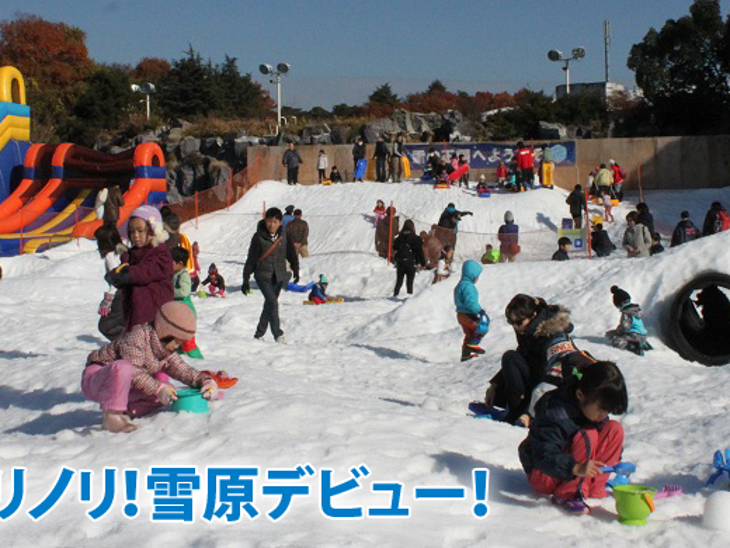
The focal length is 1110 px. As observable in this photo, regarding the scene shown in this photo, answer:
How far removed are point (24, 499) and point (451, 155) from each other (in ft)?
85.1

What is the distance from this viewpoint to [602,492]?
537 centimetres

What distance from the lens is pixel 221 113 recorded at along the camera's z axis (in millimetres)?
51459

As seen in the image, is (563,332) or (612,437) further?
(563,332)

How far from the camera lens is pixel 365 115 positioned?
163 feet

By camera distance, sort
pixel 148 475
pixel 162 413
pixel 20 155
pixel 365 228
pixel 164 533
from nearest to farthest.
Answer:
pixel 164 533 < pixel 148 475 < pixel 162 413 < pixel 365 228 < pixel 20 155

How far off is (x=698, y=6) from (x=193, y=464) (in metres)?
36.3

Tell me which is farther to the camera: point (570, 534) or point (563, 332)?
point (563, 332)

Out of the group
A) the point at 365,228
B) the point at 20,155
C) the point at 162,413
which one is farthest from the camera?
the point at 20,155

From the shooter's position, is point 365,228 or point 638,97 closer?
point 365,228

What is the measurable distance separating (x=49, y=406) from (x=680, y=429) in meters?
4.59

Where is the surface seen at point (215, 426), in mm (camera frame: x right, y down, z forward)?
(-867, 885, 6517)

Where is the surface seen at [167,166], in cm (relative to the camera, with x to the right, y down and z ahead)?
(-647, -353, 3694)

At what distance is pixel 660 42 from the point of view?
39113 mm

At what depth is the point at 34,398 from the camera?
8699 mm

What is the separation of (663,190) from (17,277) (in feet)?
57.2

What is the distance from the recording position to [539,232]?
830 inches

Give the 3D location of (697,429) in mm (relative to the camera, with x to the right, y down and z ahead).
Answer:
(2363, 1104, 7820)

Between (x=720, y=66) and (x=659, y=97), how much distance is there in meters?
2.27

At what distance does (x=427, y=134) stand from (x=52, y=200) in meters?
10.5

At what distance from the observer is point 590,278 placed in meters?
13.9

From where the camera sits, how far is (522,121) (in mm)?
37633

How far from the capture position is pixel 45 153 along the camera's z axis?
31.1m
